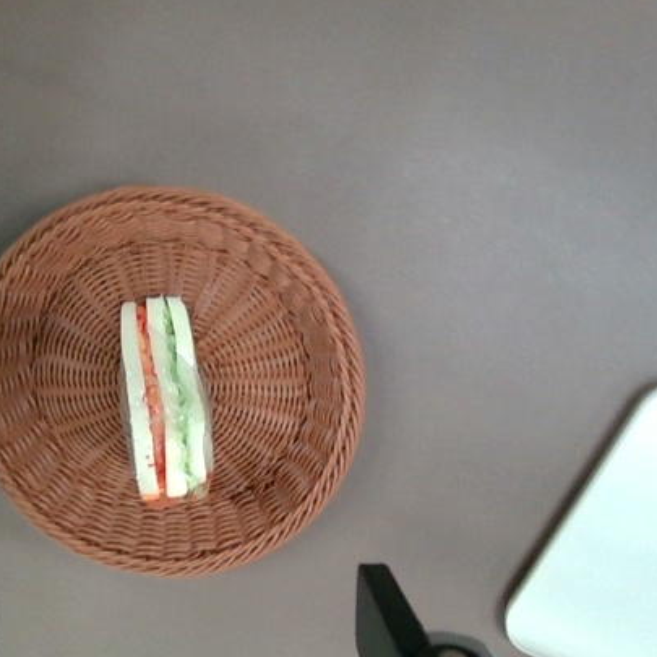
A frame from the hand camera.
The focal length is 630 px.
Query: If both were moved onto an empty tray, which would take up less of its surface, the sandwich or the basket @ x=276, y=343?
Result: the sandwich
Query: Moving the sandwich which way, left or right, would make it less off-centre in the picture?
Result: right
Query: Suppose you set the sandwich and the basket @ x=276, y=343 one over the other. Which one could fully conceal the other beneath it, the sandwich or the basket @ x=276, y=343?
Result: the basket
